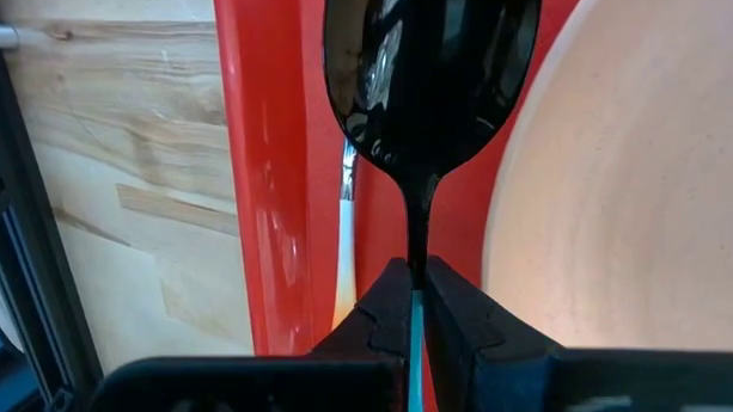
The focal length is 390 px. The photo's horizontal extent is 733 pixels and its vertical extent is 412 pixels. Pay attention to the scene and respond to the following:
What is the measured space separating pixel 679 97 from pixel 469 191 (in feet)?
0.209

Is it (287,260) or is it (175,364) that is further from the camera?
(287,260)

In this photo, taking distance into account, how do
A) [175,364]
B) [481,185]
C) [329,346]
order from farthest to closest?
[481,185] → [329,346] → [175,364]

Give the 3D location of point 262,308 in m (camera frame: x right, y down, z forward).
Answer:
(-0.048, 0.048, 0.180)

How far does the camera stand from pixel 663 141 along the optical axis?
9.9 centimetres

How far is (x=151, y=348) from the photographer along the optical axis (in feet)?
0.970

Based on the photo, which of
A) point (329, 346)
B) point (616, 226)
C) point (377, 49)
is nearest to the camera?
point (329, 346)

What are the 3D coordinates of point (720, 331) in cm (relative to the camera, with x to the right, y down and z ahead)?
(10.4, 3.7, 11.0)

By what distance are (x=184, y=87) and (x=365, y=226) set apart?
11.0 centimetres

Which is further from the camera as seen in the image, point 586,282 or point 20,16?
point 20,16

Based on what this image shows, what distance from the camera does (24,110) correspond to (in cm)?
25.9

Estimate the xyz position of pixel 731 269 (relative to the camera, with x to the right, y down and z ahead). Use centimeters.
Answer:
(10.1, 1.8, 10.3)

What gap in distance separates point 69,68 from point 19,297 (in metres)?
0.211

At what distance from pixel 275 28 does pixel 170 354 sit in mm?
249

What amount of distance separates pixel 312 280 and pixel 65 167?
20.1 centimetres

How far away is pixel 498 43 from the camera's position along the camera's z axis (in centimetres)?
8.4

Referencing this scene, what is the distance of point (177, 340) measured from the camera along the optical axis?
0.273m

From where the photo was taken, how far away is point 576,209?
111 mm

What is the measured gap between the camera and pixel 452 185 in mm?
138

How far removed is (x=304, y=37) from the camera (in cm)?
14.5

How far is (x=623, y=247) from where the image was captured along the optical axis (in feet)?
0.370

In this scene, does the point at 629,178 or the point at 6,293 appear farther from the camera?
the point at 6,293

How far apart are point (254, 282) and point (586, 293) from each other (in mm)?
133
